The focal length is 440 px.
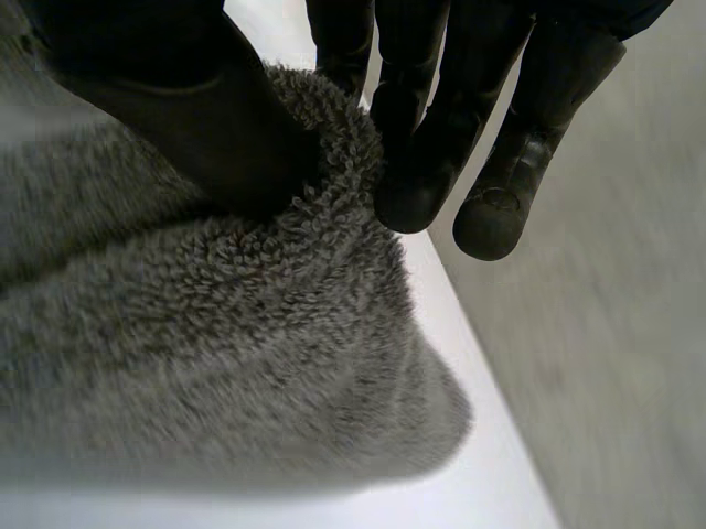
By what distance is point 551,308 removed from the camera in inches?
22.04

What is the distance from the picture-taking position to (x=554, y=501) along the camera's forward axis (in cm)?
50.2

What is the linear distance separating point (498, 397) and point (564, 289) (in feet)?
0.53

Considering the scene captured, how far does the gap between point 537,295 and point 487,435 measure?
0.693 feet

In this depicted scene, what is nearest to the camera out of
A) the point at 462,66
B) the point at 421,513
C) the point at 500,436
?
the point at 462,66

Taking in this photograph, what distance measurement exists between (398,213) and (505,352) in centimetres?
53.4

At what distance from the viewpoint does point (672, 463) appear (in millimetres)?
485

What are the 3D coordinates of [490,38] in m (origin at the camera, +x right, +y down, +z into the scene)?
(0.034, -0.054, 0.104)

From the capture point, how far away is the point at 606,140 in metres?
0.53

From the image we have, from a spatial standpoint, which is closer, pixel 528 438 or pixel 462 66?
pixel 462 66

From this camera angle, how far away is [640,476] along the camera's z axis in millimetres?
501

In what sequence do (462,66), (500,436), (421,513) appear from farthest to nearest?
1. (500,436)
2. (421,513)
3. (462,66)

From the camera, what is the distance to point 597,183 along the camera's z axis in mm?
535

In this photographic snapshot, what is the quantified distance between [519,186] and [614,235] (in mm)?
501

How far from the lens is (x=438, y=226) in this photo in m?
0.64

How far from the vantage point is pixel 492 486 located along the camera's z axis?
39.6 centimetres

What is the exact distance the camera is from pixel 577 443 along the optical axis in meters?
0.54

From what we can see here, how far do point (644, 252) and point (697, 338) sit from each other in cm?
10.8

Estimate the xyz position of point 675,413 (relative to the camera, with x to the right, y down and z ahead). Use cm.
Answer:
(36.8, 17.3, 48.5)

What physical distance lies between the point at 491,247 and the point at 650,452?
547 mm

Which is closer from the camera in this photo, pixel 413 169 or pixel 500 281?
pixel 413 169

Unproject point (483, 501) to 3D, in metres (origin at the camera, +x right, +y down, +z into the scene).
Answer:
(0.115, 0.206, 0.369)

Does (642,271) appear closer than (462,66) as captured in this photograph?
No
